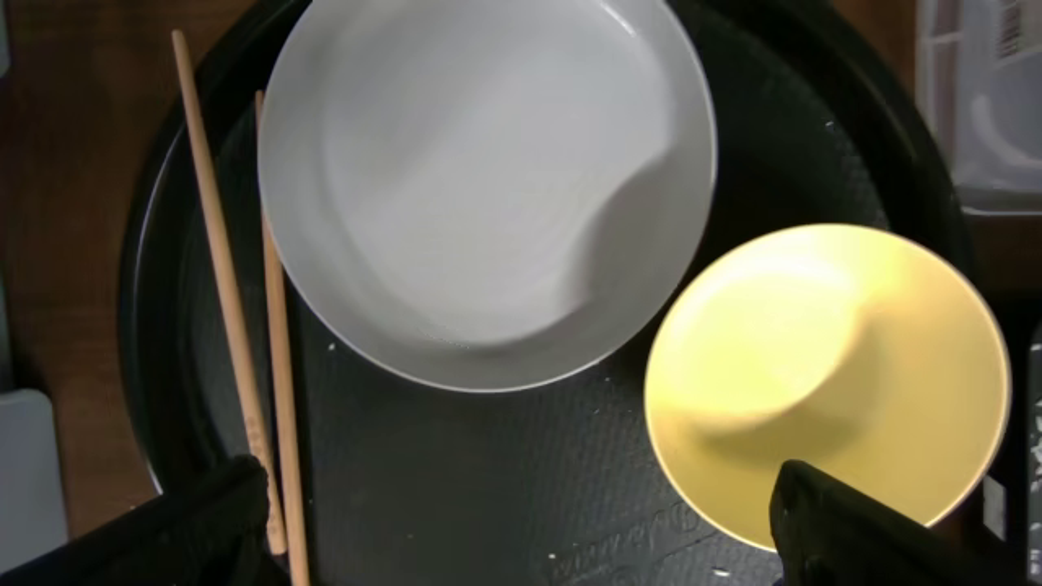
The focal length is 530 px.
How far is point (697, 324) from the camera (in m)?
0.225
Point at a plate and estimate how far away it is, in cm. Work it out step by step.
Pixel: (490, 181)
Opposite edges: (262, 196), (712, 196)
Apparent span = 712 - 262 = 450 px
Actual span ~ 18.5 cm
Depth = focal length * actual span / apparent span = 530 * 18.5 / 450 = 21.8 cm
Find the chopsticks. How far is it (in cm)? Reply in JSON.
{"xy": [238, 329], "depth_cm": 23.9}
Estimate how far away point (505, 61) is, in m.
0.225
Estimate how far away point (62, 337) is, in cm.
26.8
